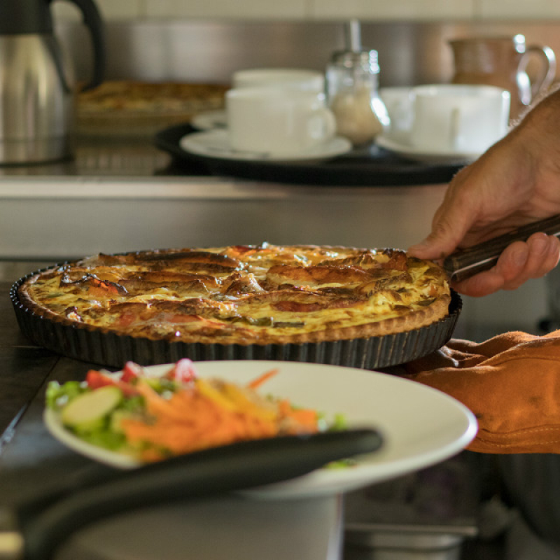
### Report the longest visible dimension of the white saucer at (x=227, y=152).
Approximately 17.6 cm.

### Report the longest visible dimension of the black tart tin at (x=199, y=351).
Approximately 26.2 cm.

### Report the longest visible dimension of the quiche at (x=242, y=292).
Approximately 29.2 cm.

